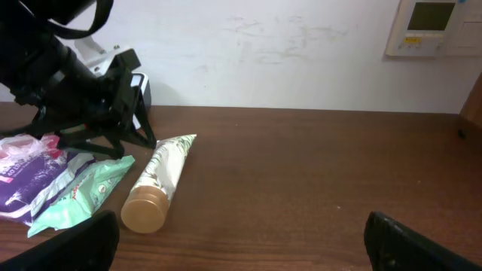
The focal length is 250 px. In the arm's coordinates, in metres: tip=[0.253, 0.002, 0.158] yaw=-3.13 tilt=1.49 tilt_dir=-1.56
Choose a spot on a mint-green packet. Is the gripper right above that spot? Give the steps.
Mint-green packet: pixel (80, 199)
Spot straight below the gripper: below the picture
Gap right in the picture ≈ -0.181 m
Gap up in the picture ≈ 0.141 m
Picture right, in the arm's axes = (cos(yaw), sin(yaw)) = (cos(-3.13), sin(-3.13)) = (-1.000, -0.012)
Picture up, in the arm's axes = (-sin(yaw), cos(yaw)) = (0.012, -1.000)
Move = gap right × picture right + gap up × picture up = -0.181 × (-1.000, -0.012) + 0.141 × (0.012, -1.000) = (0.183, -0.139) m
Target = tip + move = (0.253, 0.002) + (0.183, -0.139) = (0.436, -0.137) m
Distance to move = √(0.183² + (-0.139)²) = 0.230 m
Lined up (within 0.02 m)? 0.230 ≥ 0.02, so no
